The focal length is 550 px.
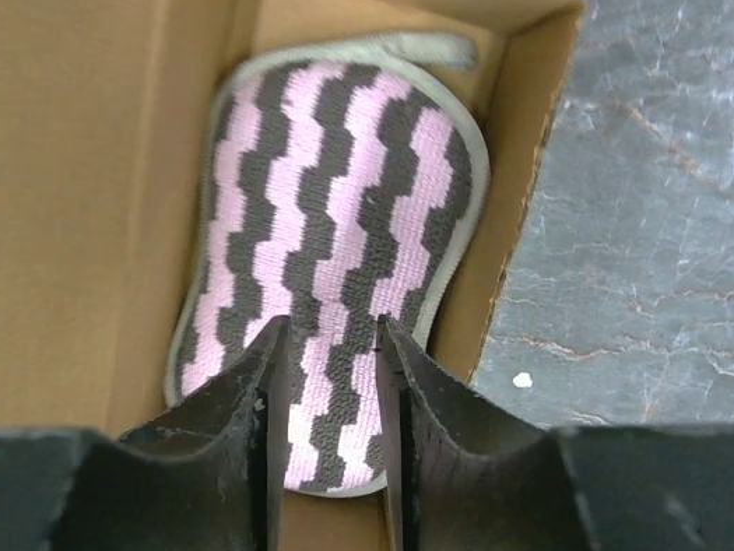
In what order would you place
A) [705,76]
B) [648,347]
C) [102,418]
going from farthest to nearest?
[648,347], [705,76], [102,418]

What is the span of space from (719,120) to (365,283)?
0.133 meters

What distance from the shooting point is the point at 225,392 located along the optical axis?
0.096m

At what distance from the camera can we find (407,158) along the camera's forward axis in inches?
6.43

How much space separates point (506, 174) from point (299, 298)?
73 mm

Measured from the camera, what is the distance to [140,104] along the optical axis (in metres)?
0.136

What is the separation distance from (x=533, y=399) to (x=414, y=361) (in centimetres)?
11.9

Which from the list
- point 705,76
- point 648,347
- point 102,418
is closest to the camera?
point 102,418

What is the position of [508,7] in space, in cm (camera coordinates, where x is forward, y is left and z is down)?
(14.6, -3.8, -7.2)

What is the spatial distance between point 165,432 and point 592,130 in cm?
16.8

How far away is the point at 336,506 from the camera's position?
0.203 meters

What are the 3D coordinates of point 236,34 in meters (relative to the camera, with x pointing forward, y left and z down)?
(0.173, 0.042, -0.078)

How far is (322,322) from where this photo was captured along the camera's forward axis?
0.574ft

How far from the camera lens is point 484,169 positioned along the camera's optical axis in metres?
0.167

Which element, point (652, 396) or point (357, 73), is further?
point (652, 396)

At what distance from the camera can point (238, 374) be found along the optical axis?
105 millimetres

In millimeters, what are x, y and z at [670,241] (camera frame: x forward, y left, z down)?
(199, -108, -12)

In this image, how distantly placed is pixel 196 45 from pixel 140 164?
4.0 centimetres

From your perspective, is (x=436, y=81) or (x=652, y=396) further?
(x=652, y=396)

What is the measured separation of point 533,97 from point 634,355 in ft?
0.380

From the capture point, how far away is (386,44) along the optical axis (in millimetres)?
168

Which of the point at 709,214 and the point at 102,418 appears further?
the point at 709,214

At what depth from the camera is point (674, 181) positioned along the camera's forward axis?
0.633 ft
